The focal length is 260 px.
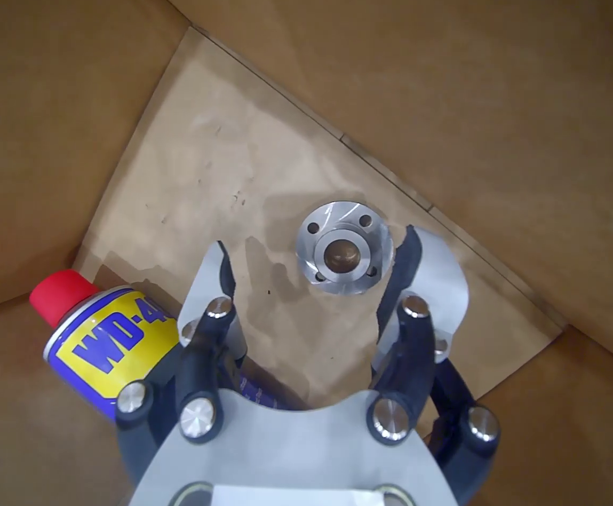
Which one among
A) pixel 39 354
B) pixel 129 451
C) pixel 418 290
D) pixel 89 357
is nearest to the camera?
pixel 129 451

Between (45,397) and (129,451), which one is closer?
(129,451)

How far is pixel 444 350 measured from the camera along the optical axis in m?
0.078

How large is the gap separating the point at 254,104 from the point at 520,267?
0.163 m

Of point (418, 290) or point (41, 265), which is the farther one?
point (41, 265)

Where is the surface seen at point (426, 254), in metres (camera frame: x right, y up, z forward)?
(0.042, -0.001, 0.091)

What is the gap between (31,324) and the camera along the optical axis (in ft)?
0.521

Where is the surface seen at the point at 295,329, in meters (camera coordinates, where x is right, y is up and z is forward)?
(-0.009, -0.050, 0.167)

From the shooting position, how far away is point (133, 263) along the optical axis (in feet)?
0.578

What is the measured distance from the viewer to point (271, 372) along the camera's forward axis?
0.586 feet

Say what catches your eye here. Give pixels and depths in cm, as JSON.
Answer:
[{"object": "round metal flange", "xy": [343, 253], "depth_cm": 14.1}]

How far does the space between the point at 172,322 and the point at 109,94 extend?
13.6cm

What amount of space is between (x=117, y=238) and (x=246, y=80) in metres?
0.137

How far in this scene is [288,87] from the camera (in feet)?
0.409

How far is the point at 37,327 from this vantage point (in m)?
0.161

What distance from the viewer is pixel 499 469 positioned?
0.121 metres

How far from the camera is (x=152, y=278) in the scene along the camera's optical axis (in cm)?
17.7

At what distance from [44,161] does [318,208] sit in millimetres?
144
